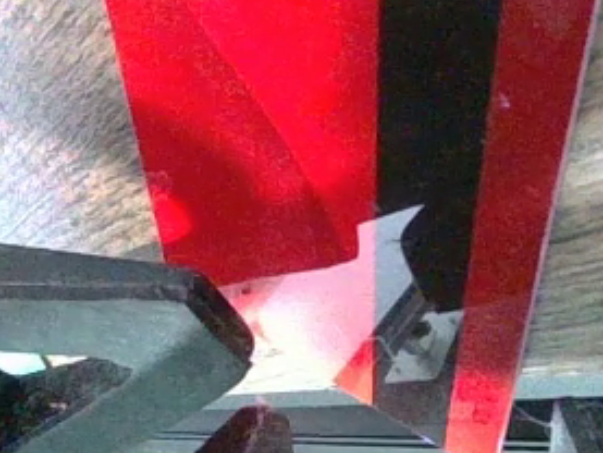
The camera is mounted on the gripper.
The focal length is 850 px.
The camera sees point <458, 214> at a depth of 75 mm.
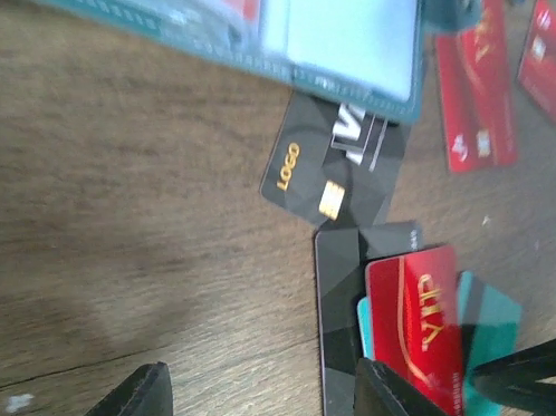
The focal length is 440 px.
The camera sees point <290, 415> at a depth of 137 mm.
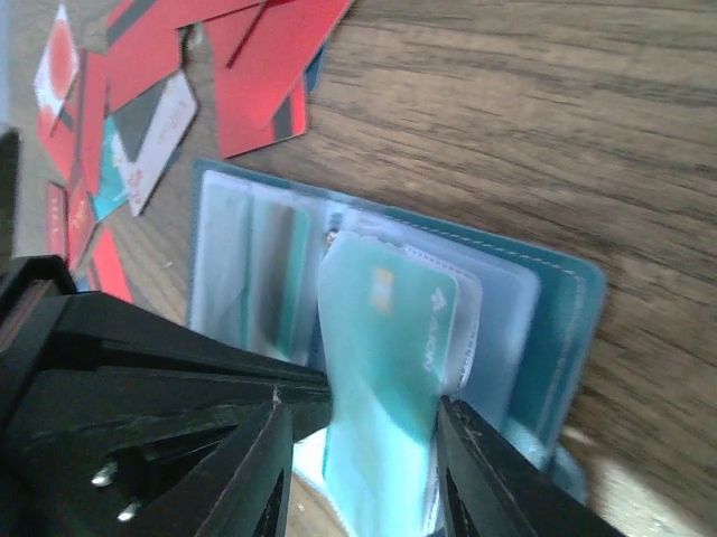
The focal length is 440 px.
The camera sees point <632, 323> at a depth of 89 mm.
